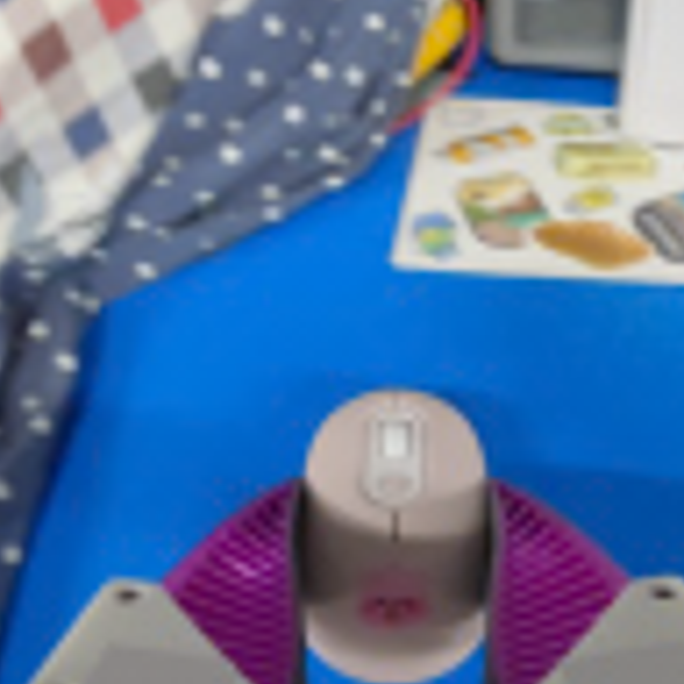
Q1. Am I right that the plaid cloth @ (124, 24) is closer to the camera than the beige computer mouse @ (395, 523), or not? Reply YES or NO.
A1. NO

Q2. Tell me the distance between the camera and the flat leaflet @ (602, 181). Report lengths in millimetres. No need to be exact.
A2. 304 mm

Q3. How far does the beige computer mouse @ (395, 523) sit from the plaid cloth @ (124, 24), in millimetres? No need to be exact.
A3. 219 mm

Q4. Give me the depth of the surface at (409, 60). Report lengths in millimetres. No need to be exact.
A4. 303 mm

